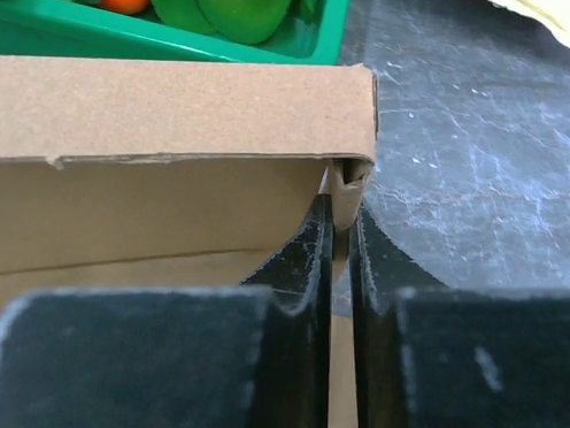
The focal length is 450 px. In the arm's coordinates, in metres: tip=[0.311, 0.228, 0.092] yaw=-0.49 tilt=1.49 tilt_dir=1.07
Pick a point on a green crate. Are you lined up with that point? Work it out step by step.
Green crate: at (23, 24)
Going straight down, the gripper lands at: (340, 207)
Error right in the picture ≈ -0.137 m
Error up in the picture ≈ 0.088 m
Picture right, in the arm's axes = (cos(yaw), sin(yaw)) = (cos(-0.49), sin(-0.49)) = (0.882, -0.471)
Picture up, in the arm's axes = (-sin(yaw), cos(yaw)) = (0.471, 0.882)
Move = error right · picture right + error up · picture up = -0.137 · (0.882, -0.471) + 0.088 · (0.471, 0.882) = (-0.079, 0.142) m
Target = tip + move = (0.311, 0.228) + (-0.079, 0.142) = (0.232, 0.370) m
Length of the move = √((-0.079)² + 0.142²) = 0.162 m
Lined up (within 0.02 m)? 0.162 ≥ 0.02, so no
